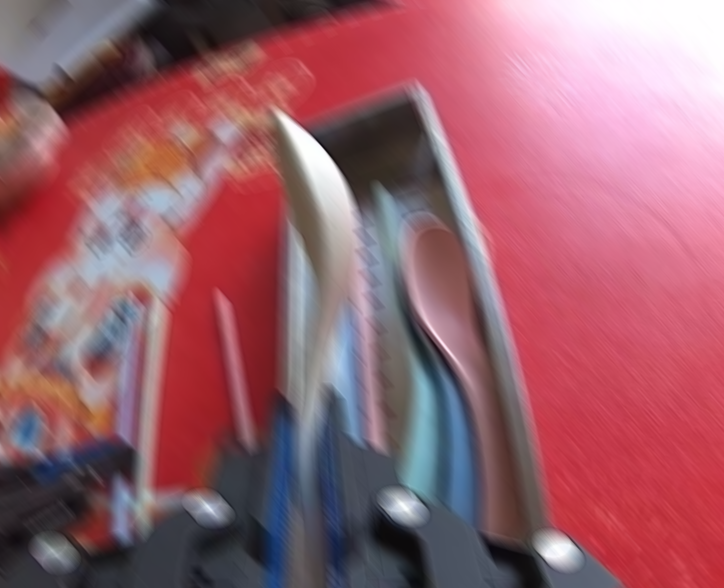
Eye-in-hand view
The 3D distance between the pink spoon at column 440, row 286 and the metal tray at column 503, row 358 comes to two inches.
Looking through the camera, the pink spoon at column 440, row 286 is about eight inches away.
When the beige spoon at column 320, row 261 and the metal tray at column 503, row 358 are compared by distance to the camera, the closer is the beige spoon.
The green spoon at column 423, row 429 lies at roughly eight inches from the camera.
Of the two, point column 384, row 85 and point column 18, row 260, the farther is point column 18, row 260.
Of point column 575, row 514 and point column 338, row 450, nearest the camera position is point column 338, row 450.
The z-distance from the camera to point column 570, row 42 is thirteen inches.
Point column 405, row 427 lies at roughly nine inches from the camera.
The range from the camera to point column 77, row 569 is two inches.
